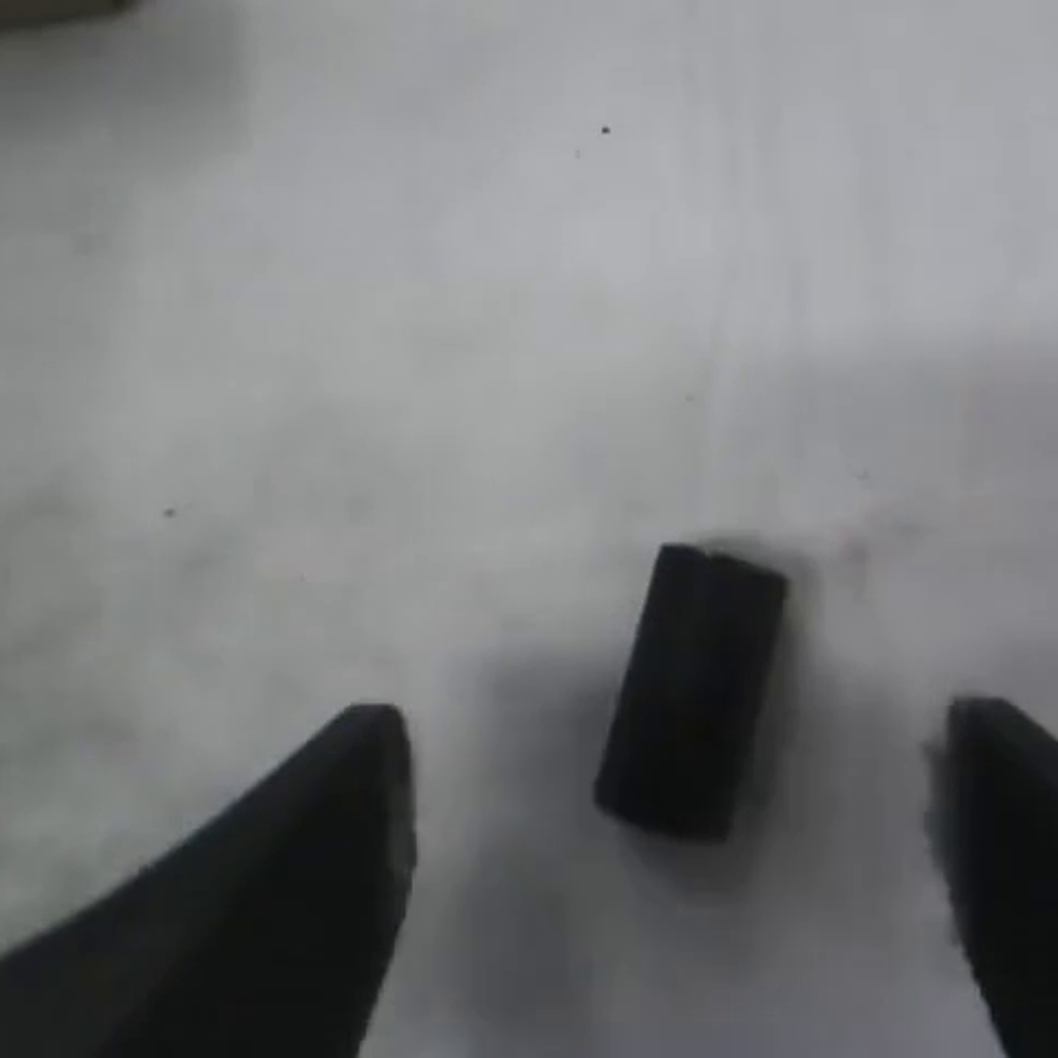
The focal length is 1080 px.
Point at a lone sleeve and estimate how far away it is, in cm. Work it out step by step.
Location: (691, 684)
Edges: (655, 835), (732, 557)
Span in pixels = sqrt((732 - 655)**2 + (835 - 557)**2) = 288 px
Actual span ~ 3.5 cm
Depth = focal length * actual span / span in pixels = 1080 * 3.5 / 288 = 13.1 cm
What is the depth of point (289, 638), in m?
0.15
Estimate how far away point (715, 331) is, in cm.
15.8
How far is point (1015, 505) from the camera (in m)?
0.15
